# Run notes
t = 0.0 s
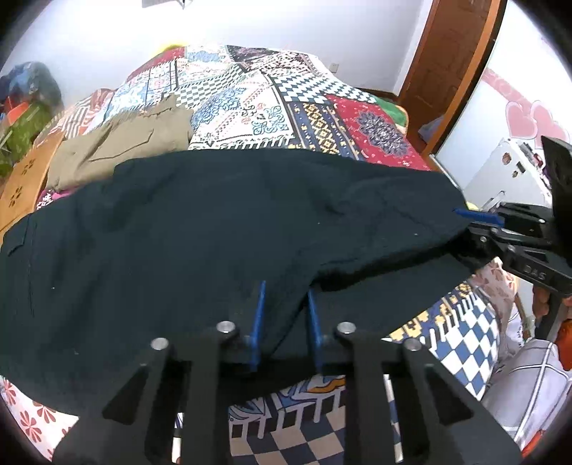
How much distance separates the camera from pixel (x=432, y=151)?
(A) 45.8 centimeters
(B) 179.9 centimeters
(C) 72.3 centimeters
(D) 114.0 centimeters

D

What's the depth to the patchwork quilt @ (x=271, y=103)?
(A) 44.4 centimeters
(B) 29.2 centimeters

B

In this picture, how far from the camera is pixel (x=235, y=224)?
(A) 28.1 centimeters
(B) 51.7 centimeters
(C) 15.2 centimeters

C

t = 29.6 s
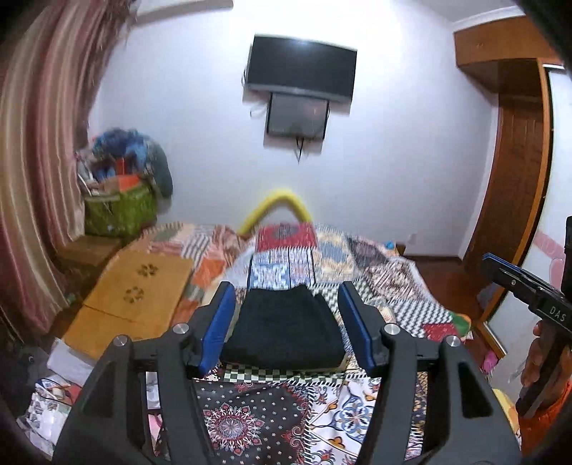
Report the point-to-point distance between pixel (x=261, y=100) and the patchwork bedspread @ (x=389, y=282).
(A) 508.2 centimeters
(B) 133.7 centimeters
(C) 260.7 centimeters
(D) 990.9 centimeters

B

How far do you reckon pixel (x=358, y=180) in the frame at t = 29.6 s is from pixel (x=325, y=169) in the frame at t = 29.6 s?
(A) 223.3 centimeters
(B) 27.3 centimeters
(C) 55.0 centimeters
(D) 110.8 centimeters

B

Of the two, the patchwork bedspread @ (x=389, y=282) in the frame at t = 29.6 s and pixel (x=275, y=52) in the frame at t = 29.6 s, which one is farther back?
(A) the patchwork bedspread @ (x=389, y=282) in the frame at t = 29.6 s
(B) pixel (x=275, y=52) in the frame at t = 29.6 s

B

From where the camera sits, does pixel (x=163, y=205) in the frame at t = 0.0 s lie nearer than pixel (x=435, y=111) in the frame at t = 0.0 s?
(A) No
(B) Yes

B

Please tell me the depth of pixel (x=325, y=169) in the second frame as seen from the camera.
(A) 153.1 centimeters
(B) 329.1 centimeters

A

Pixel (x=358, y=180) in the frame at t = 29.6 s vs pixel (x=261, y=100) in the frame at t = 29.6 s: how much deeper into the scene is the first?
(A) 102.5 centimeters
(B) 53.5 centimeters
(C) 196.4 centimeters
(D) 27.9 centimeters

D

